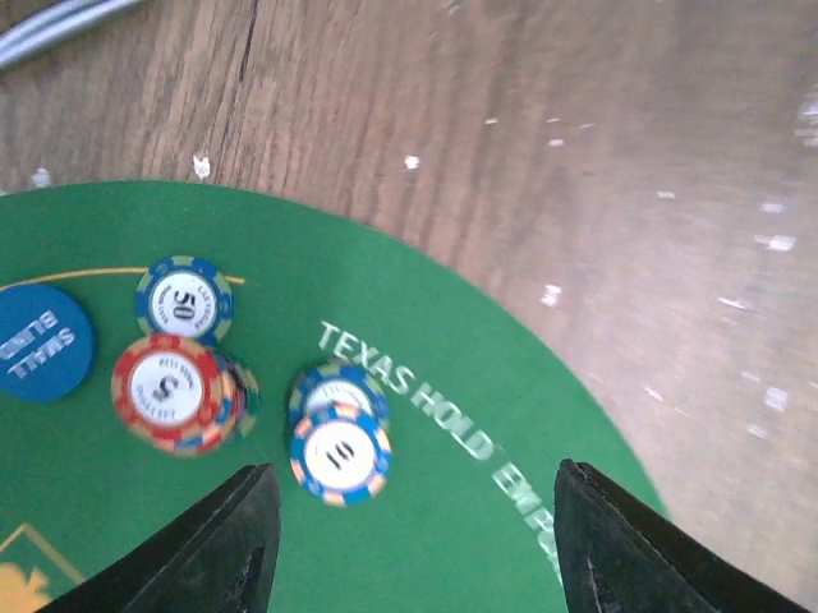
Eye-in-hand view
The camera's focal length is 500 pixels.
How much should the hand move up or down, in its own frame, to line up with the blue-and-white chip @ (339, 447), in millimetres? down: 61 mm
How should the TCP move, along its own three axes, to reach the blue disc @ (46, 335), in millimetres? left: 151 mm, down: 23 mm, forward: 108 mm
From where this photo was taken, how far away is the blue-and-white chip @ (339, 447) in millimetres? ~199 mm
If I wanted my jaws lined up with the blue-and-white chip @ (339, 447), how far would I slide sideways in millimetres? left: 30 mm
